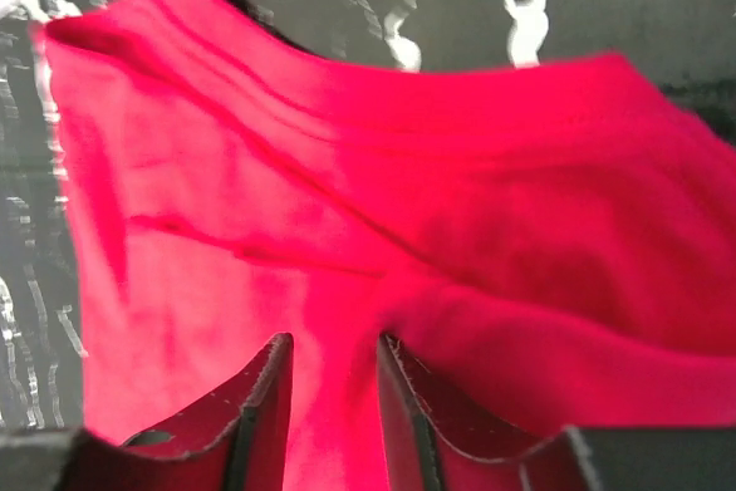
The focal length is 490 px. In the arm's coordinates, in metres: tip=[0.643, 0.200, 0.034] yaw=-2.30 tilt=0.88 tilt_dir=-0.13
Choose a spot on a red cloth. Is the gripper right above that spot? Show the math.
Red cloth: pixel (530, 222)
Where the gripper would land: (351, 337)
Gap right in the image: about 0.052 m
Gap up in the image: about 0.038 m
Image right, in the arm's axes = (cos(yaw), sin(yaw)) = (cos(-2.30), sin(-2.30)) = (-0.666, -0.746)
Image up, in the arm's axes = (-sin(yaw), cos(yaw)) = (0.746, -0.666)
Move = gap right * image right + gap up * image up = 0.052 * (-0.666, -0.746) + 0.038 * (0.746, -0.666) = (-0.006, -0.064) m
New position = tip + move = (0.643, 0.200) + (-0.006, -0.064) = (0.637, 0.136) m
Length of the move = sqrt((-0.006)^2 + (-0.064)^2) = 0.064 m
Lined up (within 0.02 m)? 0.064 >= 0.02, so no
